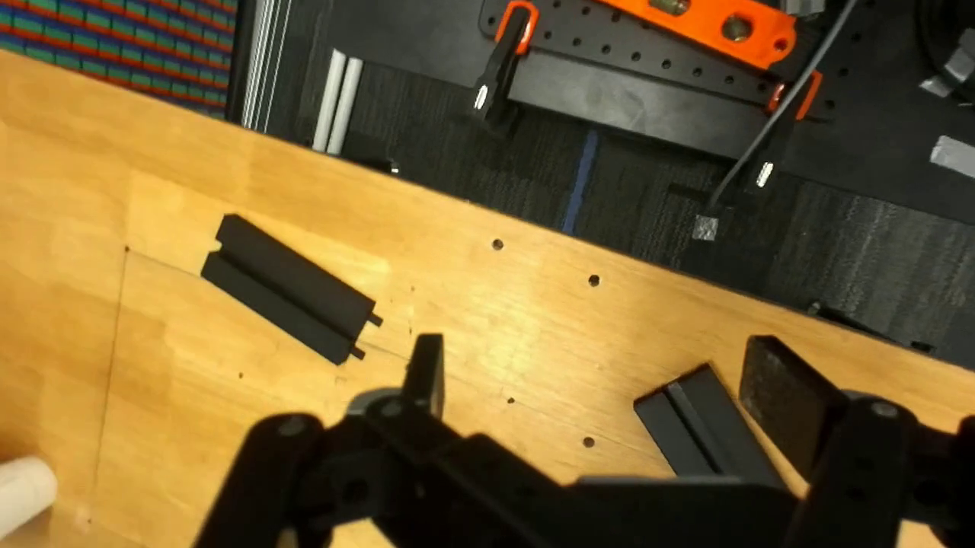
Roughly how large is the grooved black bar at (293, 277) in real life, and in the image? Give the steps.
Real size ≈ 15.8 cm
Endpoints: (218, 229), (364, 323)
Size in the image = √((364 - 218)² + (323 - 229)²) = 174 px
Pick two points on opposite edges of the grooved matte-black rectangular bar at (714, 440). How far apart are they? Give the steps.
Real size ≈ 6.0 cm
Endpoints: (673, 468), (744, 422)
Size in the image = √((744 - 673)² + (468 - 422)²) = 85 px
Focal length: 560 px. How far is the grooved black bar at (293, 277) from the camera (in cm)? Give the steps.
Distance = focal length · real size / size in the image = 560 · 15.8 / 174 = 50.9 cm
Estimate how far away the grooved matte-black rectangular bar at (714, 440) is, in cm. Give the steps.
Distance = focal length · real size / size in the image = 560 · 6.0 / 85 = 39.5 cm
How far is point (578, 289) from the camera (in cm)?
43.2
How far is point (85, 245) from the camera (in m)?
0.546
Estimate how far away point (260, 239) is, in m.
0.486
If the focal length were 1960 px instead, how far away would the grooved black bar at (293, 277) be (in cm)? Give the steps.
Distance = focal length · real size / size in the image = 1960 · 15.8 / 174 = 178.0 cm
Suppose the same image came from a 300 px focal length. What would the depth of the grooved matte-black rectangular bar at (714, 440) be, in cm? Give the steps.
Distance = focal length · real size / size in the image = 300 · 6.0 / 85 = 21.2 cm
